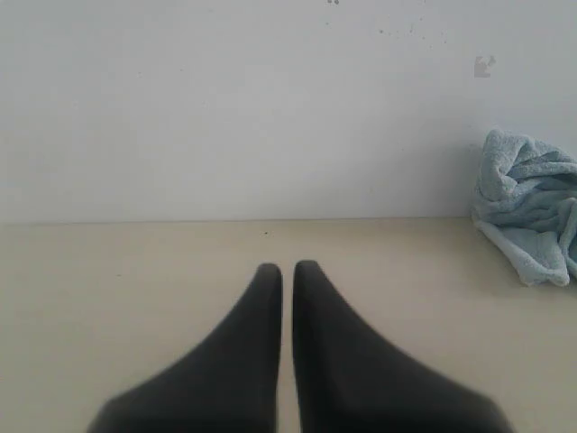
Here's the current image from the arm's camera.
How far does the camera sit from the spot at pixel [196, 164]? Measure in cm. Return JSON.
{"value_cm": 68.5}
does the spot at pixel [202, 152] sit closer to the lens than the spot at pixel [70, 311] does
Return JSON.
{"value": false}
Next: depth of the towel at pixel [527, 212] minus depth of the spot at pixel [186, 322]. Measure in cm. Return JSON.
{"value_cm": 14.2}
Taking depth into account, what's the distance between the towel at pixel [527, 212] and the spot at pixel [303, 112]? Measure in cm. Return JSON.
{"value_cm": 34.1}
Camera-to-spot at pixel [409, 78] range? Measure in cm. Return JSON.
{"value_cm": 64.0}
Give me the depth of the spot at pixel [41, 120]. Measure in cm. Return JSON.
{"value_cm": 65.4}
